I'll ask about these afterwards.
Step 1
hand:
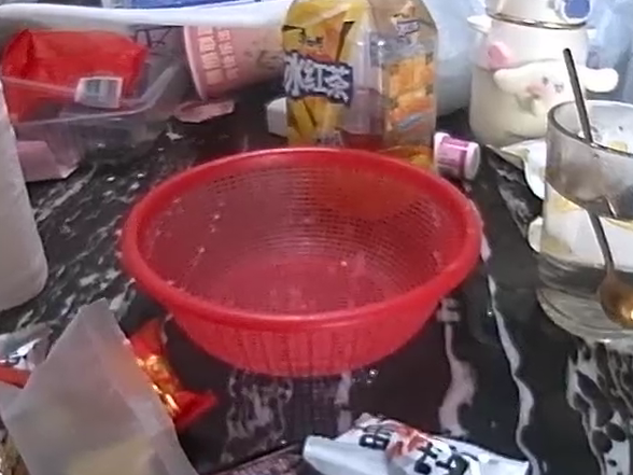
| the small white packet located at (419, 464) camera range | 236 millimeters |
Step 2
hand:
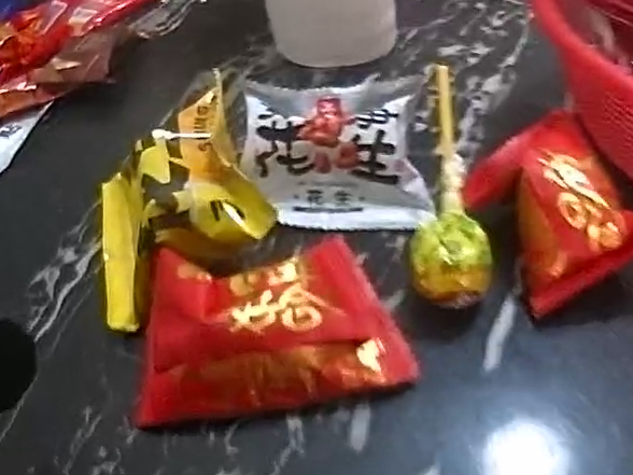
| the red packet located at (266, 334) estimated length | 71 millimeters |
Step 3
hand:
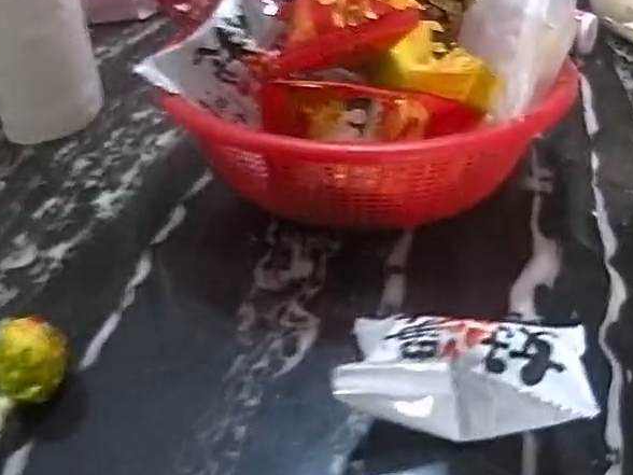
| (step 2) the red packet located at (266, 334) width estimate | 41 millimeters |
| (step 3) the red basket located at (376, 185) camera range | 223 millimeters |
